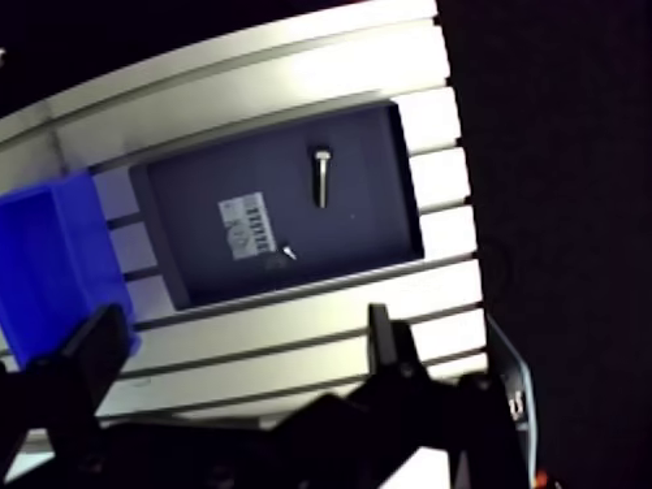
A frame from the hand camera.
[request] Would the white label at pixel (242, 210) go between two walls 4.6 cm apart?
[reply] yes
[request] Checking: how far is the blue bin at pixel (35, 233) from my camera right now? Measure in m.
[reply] That's 0.397 m.
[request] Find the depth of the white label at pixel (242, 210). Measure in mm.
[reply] Close to 393 mm.
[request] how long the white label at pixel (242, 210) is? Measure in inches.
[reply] I make the white label at pixel (242, 210) about 2.0 in.
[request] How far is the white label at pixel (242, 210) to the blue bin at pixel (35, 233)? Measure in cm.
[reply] About 20.0 cm, straight-line.
